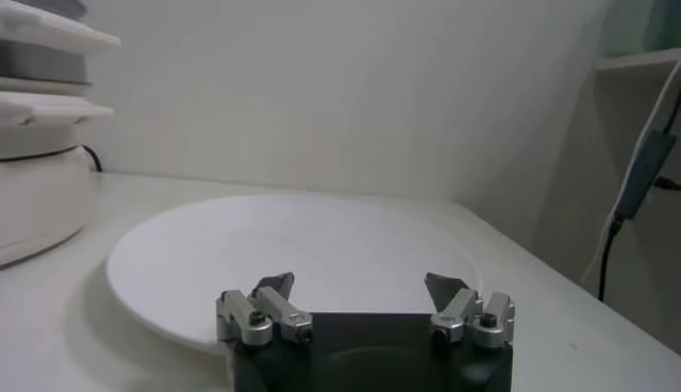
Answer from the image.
In camera coordinates, the plate at (286, 256) has a depth of 35.7 centimetres.
The distance from the camera to the spot at (516, 362) is 24.1 centimetres.
Along the camera's viewing axis, the spot at (269, 43) is 56.2 centimetres out.
The spot at (287, 222) sits 43.8 centimetres from the camera.
From the viewpoint of this photo, the spot at (35, 215) is 28.8 centimetres away.
Of the spot at (289, 54) and the spot at (87, 107), the one nearer the lens is the spot at (87, 107).
